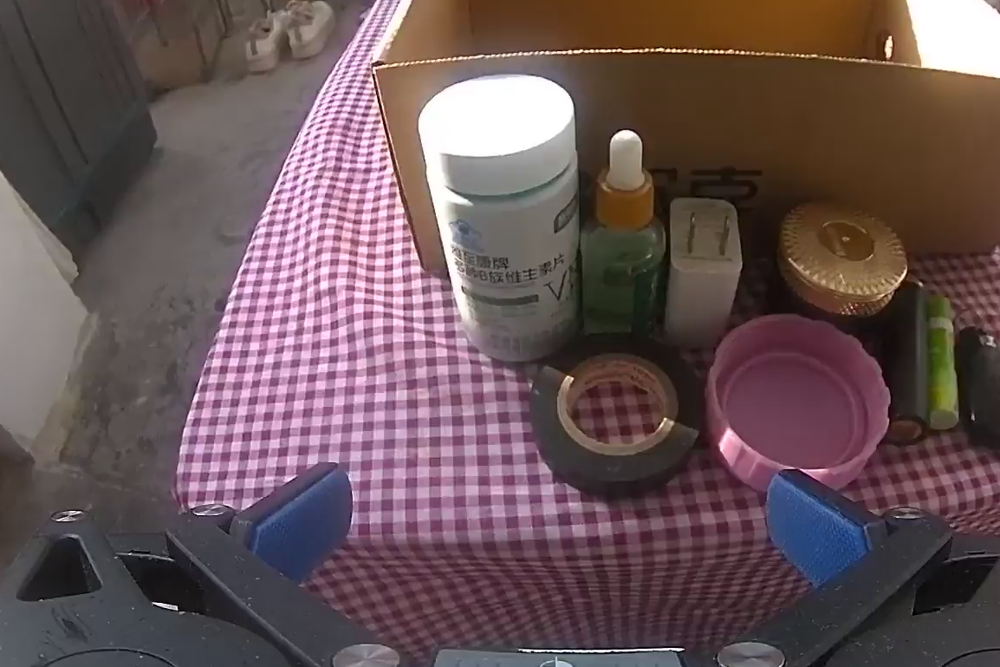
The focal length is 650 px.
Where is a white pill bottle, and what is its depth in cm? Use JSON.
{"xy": [506, 225], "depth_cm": 20.0}
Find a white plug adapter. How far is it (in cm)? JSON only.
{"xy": [703, 273], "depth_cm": 22.6}
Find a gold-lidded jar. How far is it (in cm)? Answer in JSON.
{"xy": [844, 260], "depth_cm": 22.8}
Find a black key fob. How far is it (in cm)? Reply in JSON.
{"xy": [989, 386], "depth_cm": 22.4}
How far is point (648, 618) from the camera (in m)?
0.24
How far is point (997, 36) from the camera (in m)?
0.25
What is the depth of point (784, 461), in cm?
21.7
